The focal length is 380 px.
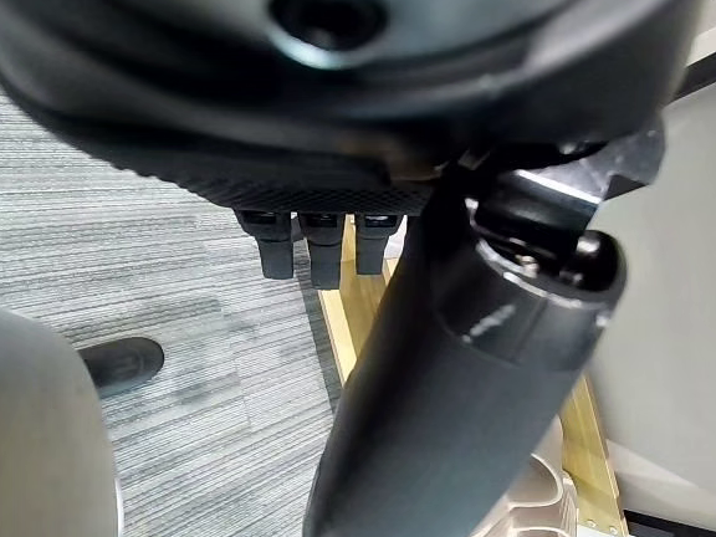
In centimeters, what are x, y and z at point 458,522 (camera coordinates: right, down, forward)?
(1.7, 4.3, 6.3)

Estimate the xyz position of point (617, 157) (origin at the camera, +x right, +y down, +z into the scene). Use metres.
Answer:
(0.037, -0.016, 0.054)

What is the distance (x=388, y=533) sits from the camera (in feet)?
0.212

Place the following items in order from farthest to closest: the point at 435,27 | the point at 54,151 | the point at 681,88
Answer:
1. the point at 54,151
2. the point at 681,88
3. the point at 435,27

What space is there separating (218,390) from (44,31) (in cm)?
60.2

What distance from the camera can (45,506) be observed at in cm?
13.4

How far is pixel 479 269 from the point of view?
4.8 cm

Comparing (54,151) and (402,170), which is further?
(54,151)

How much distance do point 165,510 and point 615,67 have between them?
0.669 m

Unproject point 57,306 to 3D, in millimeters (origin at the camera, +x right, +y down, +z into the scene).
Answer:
(-385, 49, 497)

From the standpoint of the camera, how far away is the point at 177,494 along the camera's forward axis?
20.96 inches

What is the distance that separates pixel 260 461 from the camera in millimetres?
597

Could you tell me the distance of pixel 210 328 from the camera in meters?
0.584

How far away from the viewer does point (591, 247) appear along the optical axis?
5.6cm

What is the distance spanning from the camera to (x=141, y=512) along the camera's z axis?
508 mm

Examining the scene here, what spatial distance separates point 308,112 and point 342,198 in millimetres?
31

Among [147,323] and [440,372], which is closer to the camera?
[440,372]

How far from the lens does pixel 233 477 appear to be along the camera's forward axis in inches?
22.57

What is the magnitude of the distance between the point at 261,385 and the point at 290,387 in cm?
5.0

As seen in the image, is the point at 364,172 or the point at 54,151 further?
the point at 54,151

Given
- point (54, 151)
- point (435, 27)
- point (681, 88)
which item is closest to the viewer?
point (435, 27)

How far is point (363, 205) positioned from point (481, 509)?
0.063 meters

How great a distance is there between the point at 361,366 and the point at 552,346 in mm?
31
